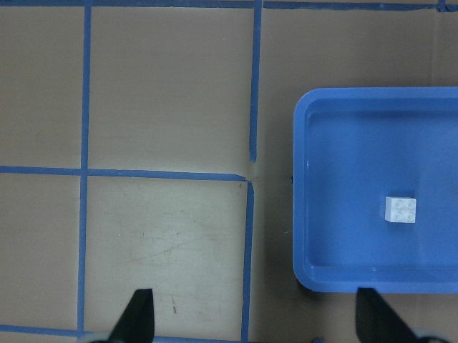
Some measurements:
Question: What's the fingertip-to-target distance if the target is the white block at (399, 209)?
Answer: 34.6 cm

